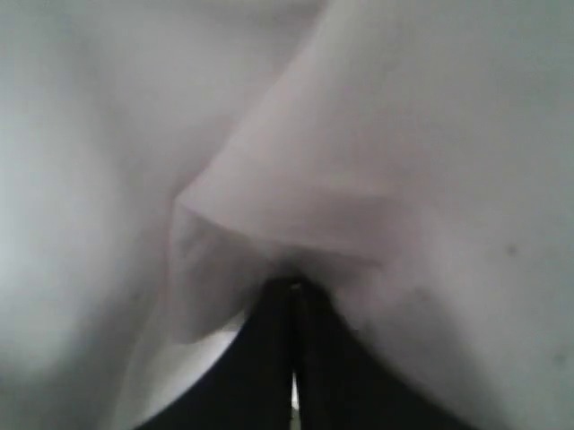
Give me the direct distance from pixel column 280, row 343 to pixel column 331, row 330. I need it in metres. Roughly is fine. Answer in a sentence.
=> As the crow flies, pixel column 280, row 343 to pixel column 331, row 330 is 0.01 m.
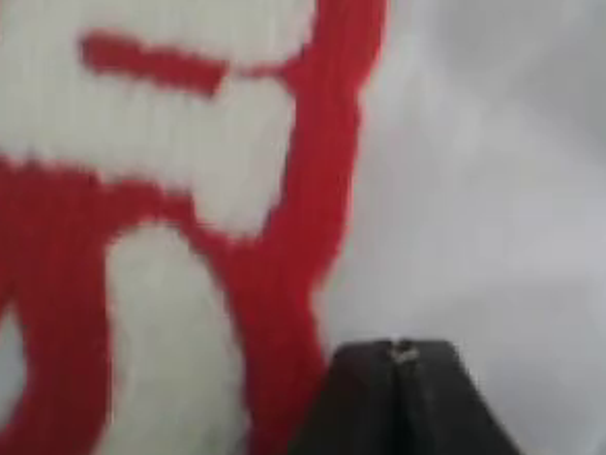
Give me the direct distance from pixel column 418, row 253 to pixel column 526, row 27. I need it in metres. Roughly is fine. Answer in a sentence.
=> As the crow flies, pixel column 418, row 253 to pixel column 526, row 27 is 0.04 m.
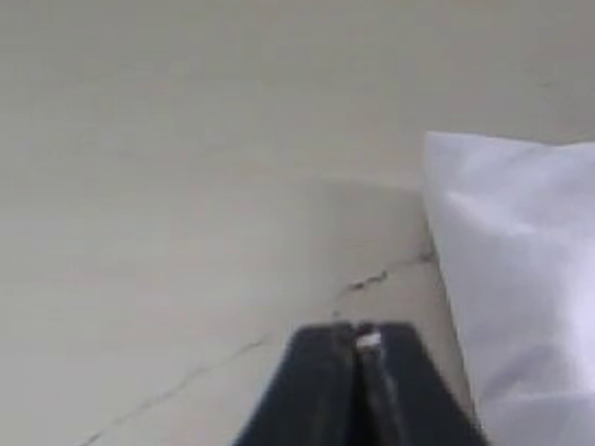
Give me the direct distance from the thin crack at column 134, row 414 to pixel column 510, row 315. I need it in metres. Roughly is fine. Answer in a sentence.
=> As the crow flies, the thin crack at column 134, row 414 to pixel column 510, row 315 is 0.12 m.
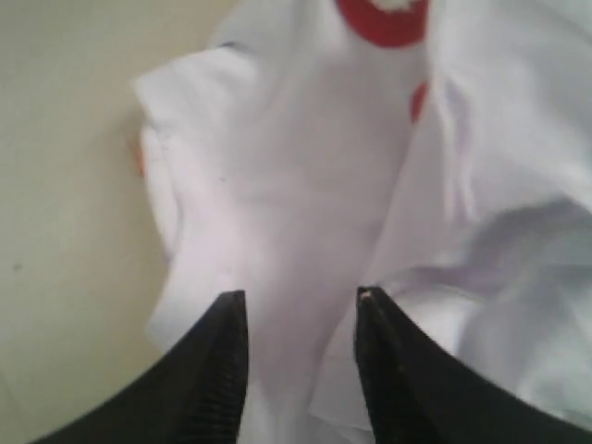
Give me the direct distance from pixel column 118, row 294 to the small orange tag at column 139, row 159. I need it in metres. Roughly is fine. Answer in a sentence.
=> As the crow flies, pixel column 118, row 294 to the small orange tag at column 139, row 159 is 0.08 m.
